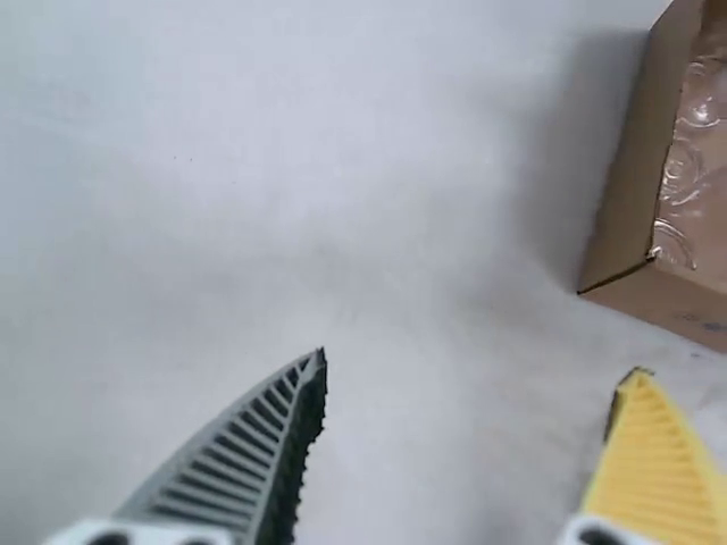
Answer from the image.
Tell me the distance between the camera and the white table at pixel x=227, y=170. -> Approx. 22.4 centimetres.
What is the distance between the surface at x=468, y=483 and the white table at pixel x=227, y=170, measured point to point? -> Approx. 16.2 centimetres.
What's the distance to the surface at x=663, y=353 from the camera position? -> Approx. 21.2 centimetres.
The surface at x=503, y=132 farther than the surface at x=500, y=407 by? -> Approx. 3.1 centimetres.
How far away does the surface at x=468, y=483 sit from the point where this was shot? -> Approx. 19.7 centimetres.
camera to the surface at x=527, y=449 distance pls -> Approx. 20.1 centimetres.
